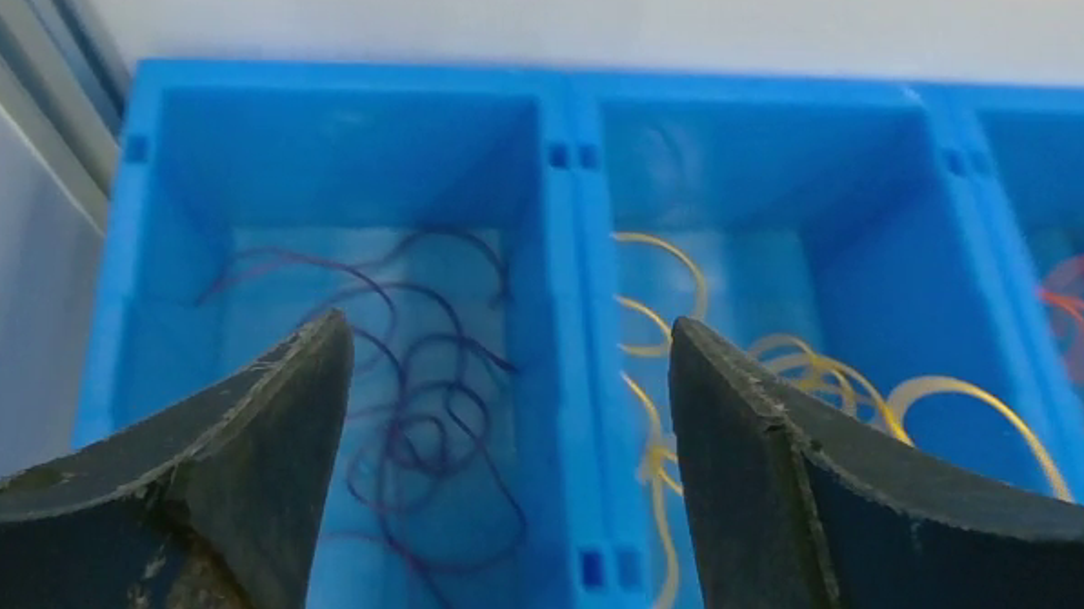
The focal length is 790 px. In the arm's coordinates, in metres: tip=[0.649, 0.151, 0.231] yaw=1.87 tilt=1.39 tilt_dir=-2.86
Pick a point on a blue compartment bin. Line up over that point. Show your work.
Blue compartment bin: at (379, 169)
Spot straight below the gripper: (467, 515)
Gap right in the picture ≈ -0.043 m
Gap up in the picture ≈ 0.126 m
Picture right, in the arm's axes = (cos(yaw), sin(yaw)) = (cos(1.87), sin(1.87)) = (-0.295, 0.956)
Picture up, in the arm's axes = (-sin(yaw), cos(yaw)) = (-0.956, -0.295)
Move = gap right × picture right + gap up × picture up = -0.043 × (-0.295, 0.956) + 0.126 × (-0.956, -0.295) = (-0.108, -0.078) m
Target = tip + move = (0.649, 0.151) + (-0.108, -0.078) = (0.541, 0.073) m
Distance to move = √((-0.108)² + (-0.078)²) = 0.133 m
Already lined up (within 0.02 m)? 0.133 ≥ 0.02, so no
